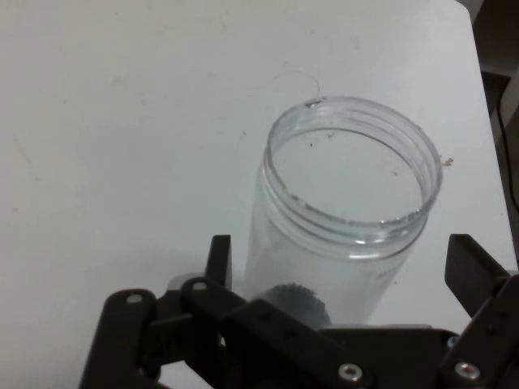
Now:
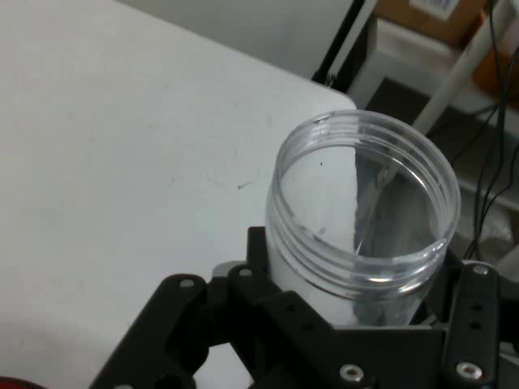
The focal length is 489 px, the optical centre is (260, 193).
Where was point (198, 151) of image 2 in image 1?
[270, 94]
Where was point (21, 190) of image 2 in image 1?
[66, 171]
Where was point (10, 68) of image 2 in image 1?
[44, 38]
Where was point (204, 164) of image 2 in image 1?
[280, 107]
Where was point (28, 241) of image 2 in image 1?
[78, 230]
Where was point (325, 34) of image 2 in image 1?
out of view
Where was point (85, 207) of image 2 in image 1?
[142, 181]
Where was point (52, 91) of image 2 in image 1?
[92, 54]
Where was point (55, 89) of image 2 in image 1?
[96, 52]
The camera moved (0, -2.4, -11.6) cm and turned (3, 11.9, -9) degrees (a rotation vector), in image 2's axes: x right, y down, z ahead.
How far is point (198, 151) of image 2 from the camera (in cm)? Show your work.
Same point in image 1: (270, 94)
Lens distortion: small
With the camera's turn undone = (270, 94) rotated by (-3, -11.9, 9) degrees = (182, 114)
Disparity in y = 114 - 151 = -37 px
Pixels from centre = 114 - 193 = -79 px
Depth = (focal length * move down - pixels from centre * move ahead) / disparity = (489 * (-2.4) - (-79) * (-11.6)) / (-37) = (-1173.6 - 916.4) / (-37) = -2090 / (-37) = 56.5 cm
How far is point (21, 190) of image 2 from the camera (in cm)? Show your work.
Same point in image 1: (66, 171)
Lens distortion: small
With the camera's turn undone = (66, 171) rotated by (-3, -11.9, 9) degrees = (-58, 154)
Disparity in x = -58 - 21 = -79 px
Pixels from centre = -58 - 260 = -318 px
Depth = (focal length * move right - pixels from centre * move ahead) / disparity = (489 * 0 - (-318) * (-11.6)) / (-79) = (0 - 3688.8) / (-79) = -3688.8 / (-79) = 46.7 cm
